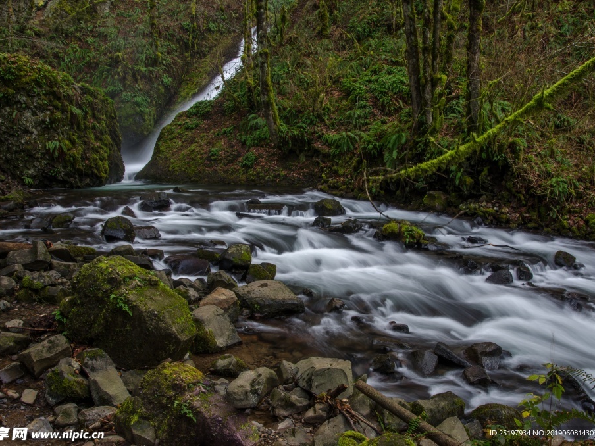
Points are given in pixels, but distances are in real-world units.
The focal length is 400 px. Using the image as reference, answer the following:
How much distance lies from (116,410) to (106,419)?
4.4 inches

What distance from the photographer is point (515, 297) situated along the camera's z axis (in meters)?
6.33

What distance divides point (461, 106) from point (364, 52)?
647 centimetres

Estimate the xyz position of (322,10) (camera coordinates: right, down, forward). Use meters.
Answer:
(1.21, -10.38, 19.44)

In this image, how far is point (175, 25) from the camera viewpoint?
22.6 m

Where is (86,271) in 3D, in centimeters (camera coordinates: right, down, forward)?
(-200, 46, 381)

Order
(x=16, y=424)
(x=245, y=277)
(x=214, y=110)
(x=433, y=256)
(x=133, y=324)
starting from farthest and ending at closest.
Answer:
(x=214, y=110), (x=433, y=256), (x=245, y=277), (x=133, y=324), (x=16, y=424)

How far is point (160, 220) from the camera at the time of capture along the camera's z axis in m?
9.33

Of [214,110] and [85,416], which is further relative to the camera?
[214,110]

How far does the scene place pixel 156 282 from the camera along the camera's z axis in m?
3.90

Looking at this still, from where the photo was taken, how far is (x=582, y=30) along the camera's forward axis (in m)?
14.2

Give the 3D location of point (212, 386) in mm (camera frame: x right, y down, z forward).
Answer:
(-657, 1271, 3102)

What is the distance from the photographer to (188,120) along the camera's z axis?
17.9m

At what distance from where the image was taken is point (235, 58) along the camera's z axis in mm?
22259

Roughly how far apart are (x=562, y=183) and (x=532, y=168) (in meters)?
0.76

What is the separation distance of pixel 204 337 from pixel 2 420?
1.73 m

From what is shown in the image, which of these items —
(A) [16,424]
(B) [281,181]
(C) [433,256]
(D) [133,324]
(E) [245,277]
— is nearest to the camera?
(A) [16,424]

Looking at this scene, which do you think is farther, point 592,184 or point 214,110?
point 214,110

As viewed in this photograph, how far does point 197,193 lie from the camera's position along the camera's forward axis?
12.2 metres

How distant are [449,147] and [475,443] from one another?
348 inches

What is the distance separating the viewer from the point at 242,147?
15.7 m

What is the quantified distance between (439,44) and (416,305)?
25.2ft

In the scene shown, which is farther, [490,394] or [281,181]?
[281,181]
